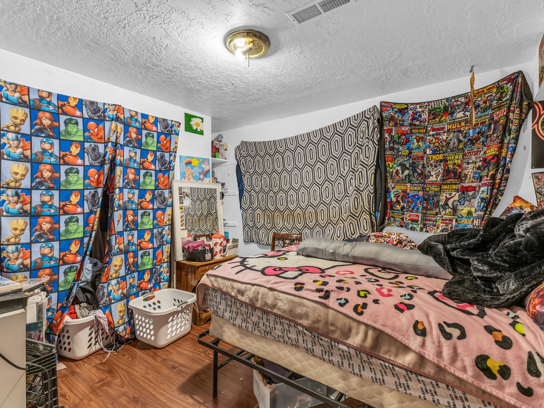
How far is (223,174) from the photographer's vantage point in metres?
4.16

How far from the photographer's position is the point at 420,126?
2.60 metres

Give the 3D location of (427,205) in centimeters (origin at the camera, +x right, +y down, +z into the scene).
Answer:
(153, 2, 258)

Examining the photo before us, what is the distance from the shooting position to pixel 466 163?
238 cm

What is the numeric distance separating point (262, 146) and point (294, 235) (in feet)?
4.39

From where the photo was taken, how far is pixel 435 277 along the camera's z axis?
1.60 meters

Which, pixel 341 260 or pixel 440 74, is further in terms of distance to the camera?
pixel 440 74

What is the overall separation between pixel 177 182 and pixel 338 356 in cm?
252

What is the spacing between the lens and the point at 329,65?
7.40ft

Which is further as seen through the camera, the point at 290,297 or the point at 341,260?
the point at 341,260

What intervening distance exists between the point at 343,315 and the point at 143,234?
225cm

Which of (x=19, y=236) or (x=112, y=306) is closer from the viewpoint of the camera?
(x=19, y=236)

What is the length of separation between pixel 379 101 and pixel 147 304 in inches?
128

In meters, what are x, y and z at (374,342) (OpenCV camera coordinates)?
(0.41, 0.56, 1.05)

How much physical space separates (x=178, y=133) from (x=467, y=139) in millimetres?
2907

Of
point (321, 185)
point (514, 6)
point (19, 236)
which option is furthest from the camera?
point (321, 185)

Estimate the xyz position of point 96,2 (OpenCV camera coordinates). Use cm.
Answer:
(-102, -117, 152)

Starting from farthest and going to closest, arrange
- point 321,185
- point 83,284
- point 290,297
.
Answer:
point 321,185, point 83,284, point 290,297

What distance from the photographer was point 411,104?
264cm

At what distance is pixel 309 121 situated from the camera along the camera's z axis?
11.2ft

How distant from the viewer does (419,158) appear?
2.61m

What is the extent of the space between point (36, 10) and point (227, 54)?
117 centimetres

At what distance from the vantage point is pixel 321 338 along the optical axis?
3.95 ft
